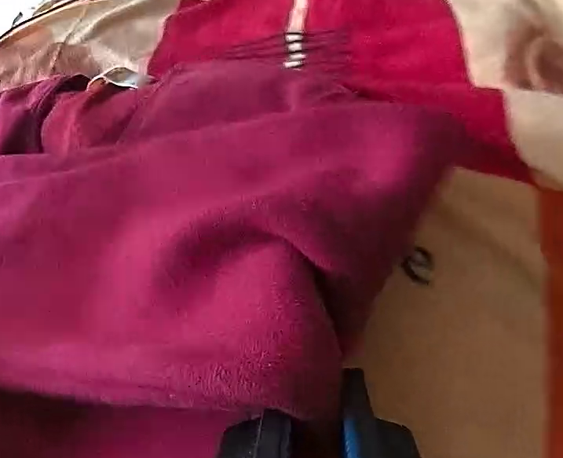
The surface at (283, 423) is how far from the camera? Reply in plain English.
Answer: Roughly 9.7 centimetres from the viewpoint.
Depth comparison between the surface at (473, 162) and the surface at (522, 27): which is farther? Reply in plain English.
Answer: That would be the surface at (522, 27).
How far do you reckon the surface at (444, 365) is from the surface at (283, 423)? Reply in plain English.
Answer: I'd say 9.1 centimetres.
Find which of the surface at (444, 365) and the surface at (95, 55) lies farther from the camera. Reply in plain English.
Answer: Probably the surface at (95, 55).
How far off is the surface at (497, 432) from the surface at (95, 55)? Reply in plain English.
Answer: About 43.6 centimetres.
